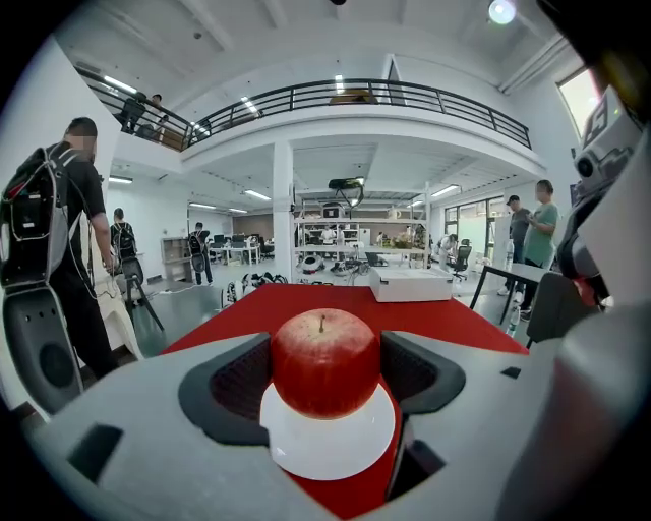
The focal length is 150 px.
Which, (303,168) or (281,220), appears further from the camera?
(303,168)

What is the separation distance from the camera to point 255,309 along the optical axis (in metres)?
0.379

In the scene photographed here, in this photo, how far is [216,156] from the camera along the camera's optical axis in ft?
6.916

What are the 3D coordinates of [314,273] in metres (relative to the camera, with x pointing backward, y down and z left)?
(-2.369, 0.235, 0.178)

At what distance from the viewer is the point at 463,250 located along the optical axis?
3.501 meters

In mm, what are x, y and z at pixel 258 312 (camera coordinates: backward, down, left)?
(-365, 141, 174)

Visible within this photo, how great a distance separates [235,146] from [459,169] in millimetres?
4455

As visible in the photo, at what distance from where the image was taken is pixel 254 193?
4.057 m

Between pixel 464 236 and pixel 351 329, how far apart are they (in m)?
7.182

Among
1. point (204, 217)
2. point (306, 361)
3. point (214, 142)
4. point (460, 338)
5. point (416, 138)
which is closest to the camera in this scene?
point (306, 361)

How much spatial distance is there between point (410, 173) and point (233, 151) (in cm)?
406.7

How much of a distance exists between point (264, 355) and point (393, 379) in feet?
0.239

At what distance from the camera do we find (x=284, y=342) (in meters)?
0.077

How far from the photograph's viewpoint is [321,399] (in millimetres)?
63

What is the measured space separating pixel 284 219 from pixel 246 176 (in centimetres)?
270.5

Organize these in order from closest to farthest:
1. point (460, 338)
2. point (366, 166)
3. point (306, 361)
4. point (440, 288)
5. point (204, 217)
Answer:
point (306, 361) < point (460, 338) < point (440, 288) < point (366, 166) < point (204, 217)

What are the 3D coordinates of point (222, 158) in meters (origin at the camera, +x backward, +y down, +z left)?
(-2.166, -1.806, 1.875)

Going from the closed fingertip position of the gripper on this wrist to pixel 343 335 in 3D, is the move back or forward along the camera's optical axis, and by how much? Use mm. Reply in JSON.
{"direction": "back", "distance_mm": 26}

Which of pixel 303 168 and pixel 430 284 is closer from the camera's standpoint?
pixel 430 284

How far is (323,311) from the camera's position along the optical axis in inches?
3.98

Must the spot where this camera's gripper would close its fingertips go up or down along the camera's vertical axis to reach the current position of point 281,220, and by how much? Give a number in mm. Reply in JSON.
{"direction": "up", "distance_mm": 596}

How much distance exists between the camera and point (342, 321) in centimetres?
9.5

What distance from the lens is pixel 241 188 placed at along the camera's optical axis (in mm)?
4438

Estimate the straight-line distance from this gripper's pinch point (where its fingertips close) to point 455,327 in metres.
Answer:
0.345

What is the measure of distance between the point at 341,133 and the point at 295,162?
5.455 feet

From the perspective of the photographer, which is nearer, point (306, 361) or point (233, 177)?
point (306, 361)

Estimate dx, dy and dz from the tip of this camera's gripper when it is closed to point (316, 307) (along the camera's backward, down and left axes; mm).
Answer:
(-297, 83, 34)
